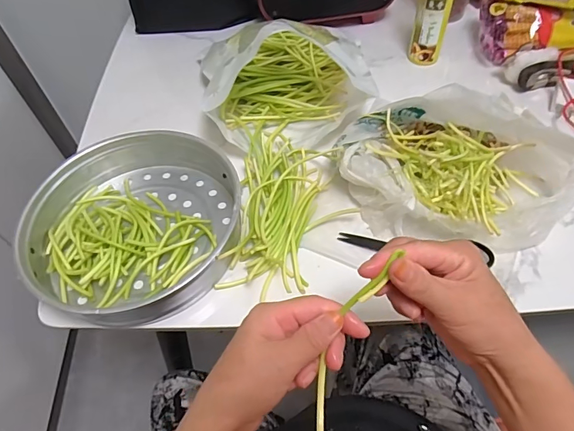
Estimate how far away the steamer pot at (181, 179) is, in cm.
52.1
